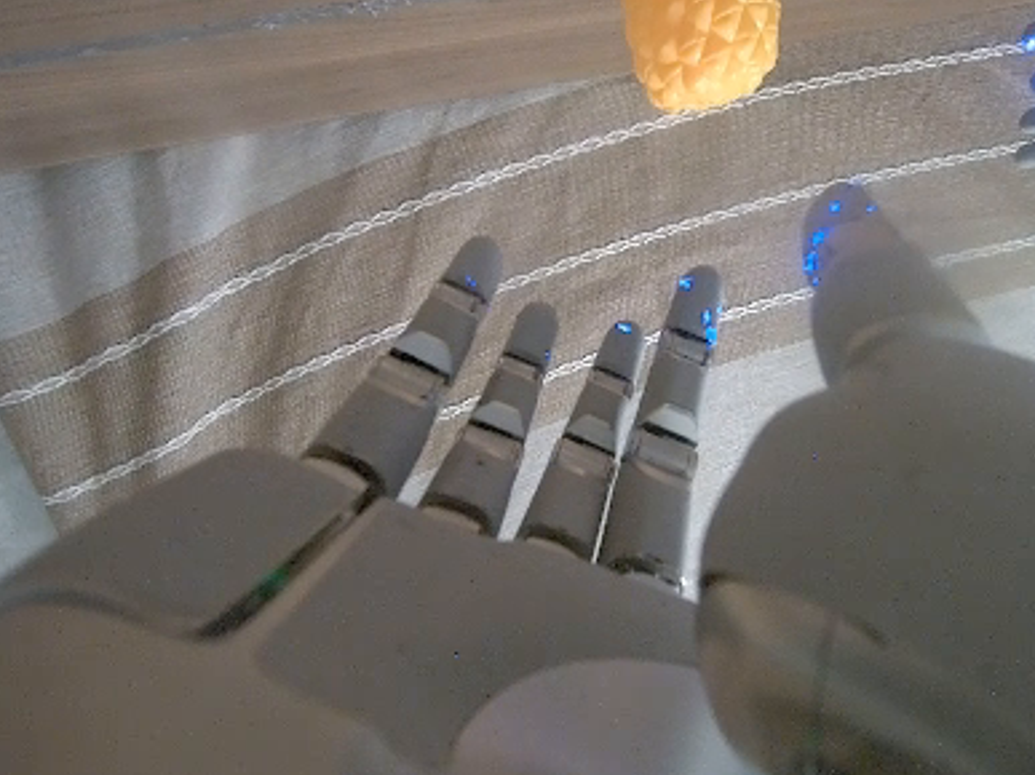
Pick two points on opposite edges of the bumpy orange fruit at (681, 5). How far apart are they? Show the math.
Real span ~ 8.1 cm
Edges: (621, 5), (779, 5)
Span in the image = 779 - 621 = 158 px
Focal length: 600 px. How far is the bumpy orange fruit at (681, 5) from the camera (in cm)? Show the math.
Distance from the camera = focal length * real span / span in the image = 600 * 8.1 / 158 = 30.8 cm
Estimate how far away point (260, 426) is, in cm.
65.6
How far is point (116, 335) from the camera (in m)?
0.612
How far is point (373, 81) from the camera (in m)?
0.509
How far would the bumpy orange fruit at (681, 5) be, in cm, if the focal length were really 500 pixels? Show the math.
Distance from the camera = focal length * real span / span in the image = 500 * 8.1 / 158 = 25.6 cm
